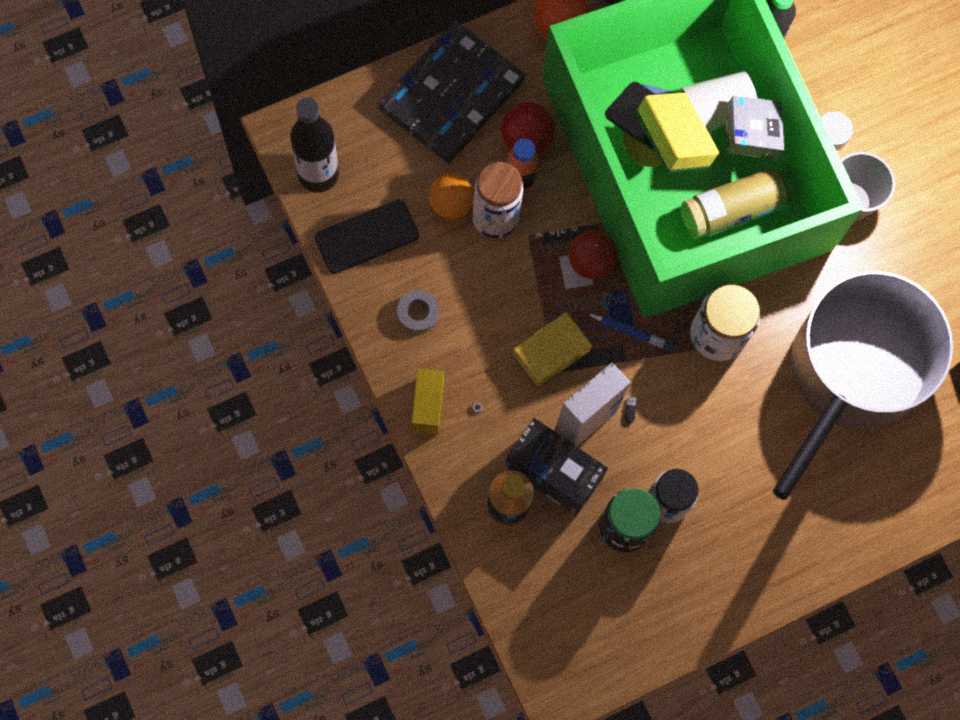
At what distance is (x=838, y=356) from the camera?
7.662ft

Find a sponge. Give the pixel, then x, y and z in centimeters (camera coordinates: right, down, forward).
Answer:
[552, 350], at (10.2, -1.3, 229.3)

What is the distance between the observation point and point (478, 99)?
7.879 ft

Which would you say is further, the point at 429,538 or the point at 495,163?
the point at 429,538

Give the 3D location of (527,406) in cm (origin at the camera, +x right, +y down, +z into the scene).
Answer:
(6.7, 6.6, 230.5)

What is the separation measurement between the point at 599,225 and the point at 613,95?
0.206m

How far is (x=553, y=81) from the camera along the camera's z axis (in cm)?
237.1

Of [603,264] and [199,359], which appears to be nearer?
[603,264]

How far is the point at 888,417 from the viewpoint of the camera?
7.350 ft

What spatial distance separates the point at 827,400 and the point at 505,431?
0.447 meters

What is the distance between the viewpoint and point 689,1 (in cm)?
234.0

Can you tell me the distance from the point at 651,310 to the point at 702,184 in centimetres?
22.3

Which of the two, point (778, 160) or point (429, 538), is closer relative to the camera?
point (778, 160)

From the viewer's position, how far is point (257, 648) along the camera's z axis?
2.885 meters

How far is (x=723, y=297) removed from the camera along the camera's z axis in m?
2.236

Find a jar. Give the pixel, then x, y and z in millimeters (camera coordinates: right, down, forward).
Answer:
(725, 322), at (334, -51, 2226)

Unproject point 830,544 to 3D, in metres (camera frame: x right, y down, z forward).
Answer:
(0.486, 0.256, 2.266)

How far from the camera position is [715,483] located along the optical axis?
2.284 meters

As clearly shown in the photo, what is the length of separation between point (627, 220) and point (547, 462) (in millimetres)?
349
